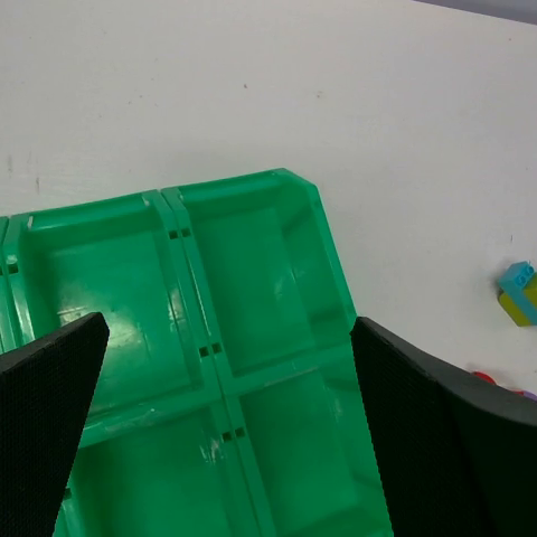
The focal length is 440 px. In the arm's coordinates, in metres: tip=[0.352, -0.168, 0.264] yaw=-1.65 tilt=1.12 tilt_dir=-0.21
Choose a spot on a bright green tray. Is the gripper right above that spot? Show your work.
Bright green tray: at (227, 427)
Where the gripper would land: (167, 351)
Offset right in the picture ≈ 0.040 m
Offset up in the picture ≈ -0.056 m
Picture right, in the arm's axes = (cos(yaw), sin(yaw)) = (cos(-1.65), sin(-1.65)) = (-0.079, -0.997)
Picture up, in the arm's axes = (-sin(yaw), cos(yaw)) = (0.997, -0.079)
Move = offset right × picture right + offset up × picture up = 0.040 × (-0.079, -0.997) + (-0.056) × (0.997, -0.079) = (-0.059, -0.035) m
Goal = tip + move = (0.352, -0.168) + (-0.059, -0.035) = (0.293, -0.203) m
Distance to move = √((-0.059)² + (-0.035)²) = 0.069 m
Lined up (within 0.02 m)? 0.069 ≥ 0.02, so no
